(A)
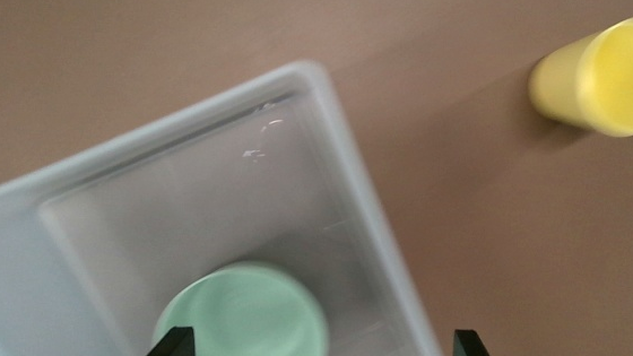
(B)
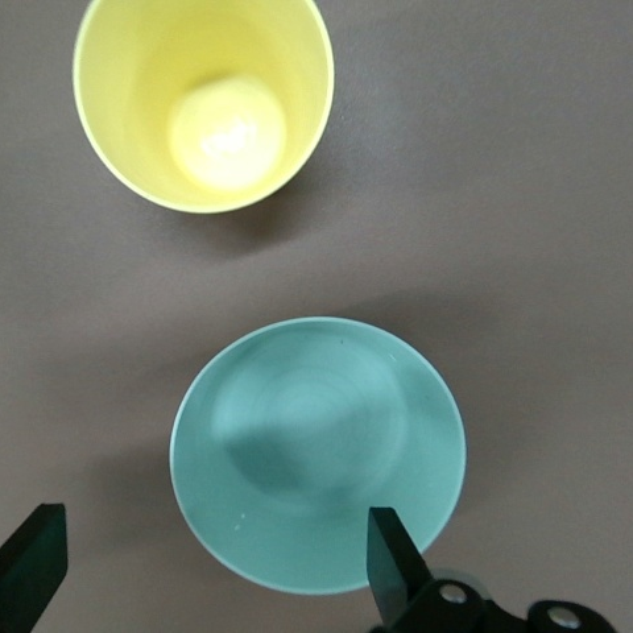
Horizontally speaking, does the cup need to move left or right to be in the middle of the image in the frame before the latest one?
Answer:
left
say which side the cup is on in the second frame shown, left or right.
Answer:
left
